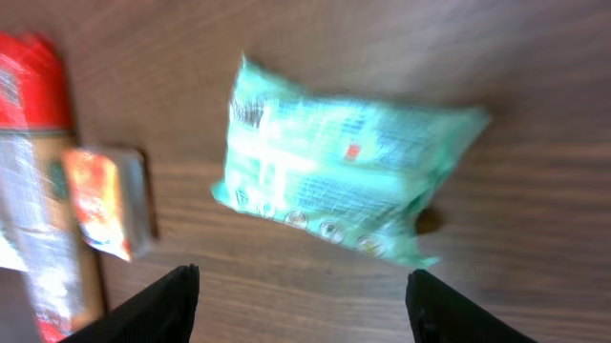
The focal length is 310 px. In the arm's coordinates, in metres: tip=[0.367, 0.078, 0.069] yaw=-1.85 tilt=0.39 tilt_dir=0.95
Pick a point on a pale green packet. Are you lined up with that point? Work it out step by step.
Pale green packet: pixel (340, 162)
Spot straight below the gripper: (346, 212)
Offset right in the image ≈ -0.004 m
Offset up in the image ≈ 0.024 m
Image right, in the arm's axes = (cos(yaw), sin(yaw)) = (cos(-1.85), sin(-1.85)) = (-0.276, -0.961)
Image up, in the arm's axes = (-sin(yaw), cos(yaw)) = (0.961, -0.276)
Move = offset right * image right + offset up * image up = -0.004 * (-0.276, -0.961) + 0.024 * (0.961, -0.276) = (0.024, -0.003) m
Goal = tip + move = (0.367, 0.078) + (0.024, -0.003) = (0.391, 0.075) m
Distance to move = sqrt(0.024^2 + (-0.003)^2) = 0.024 m
Lined up (within 0.02 m)? 0.024 >= 0.02, so no
